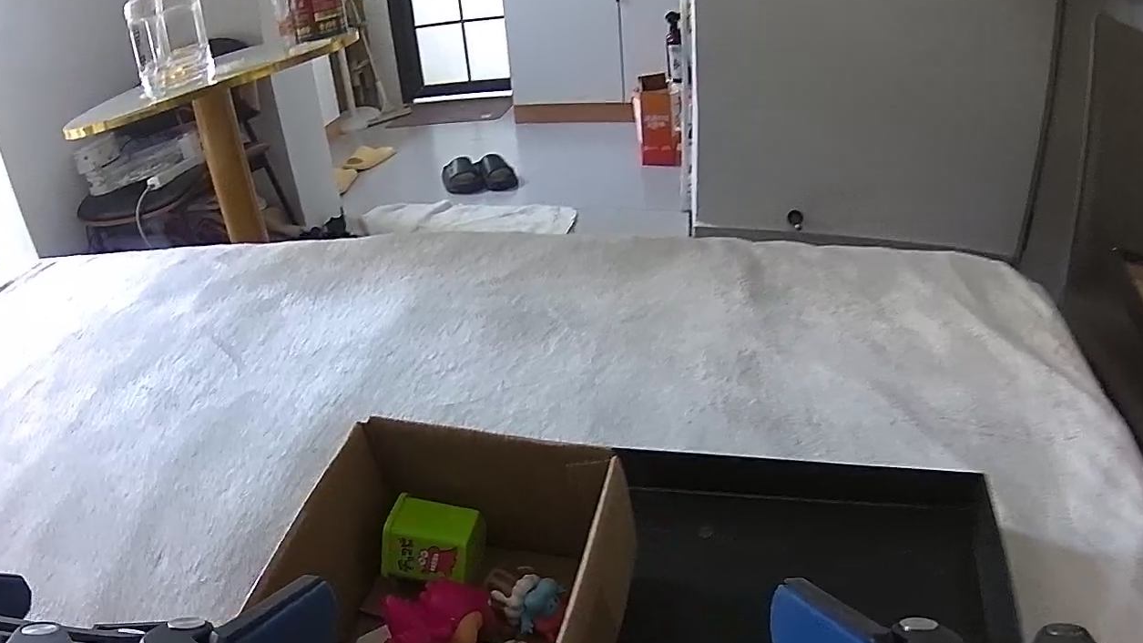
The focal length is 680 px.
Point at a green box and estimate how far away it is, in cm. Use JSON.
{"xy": [429, 540], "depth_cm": 36.1}
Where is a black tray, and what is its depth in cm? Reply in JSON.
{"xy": [899, 544], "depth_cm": 38.6}
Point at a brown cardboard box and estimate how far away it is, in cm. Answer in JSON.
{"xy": [556, 503], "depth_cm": 37.0}
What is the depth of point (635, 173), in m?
2.13
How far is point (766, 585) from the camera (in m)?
0.38
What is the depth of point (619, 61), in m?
2.43
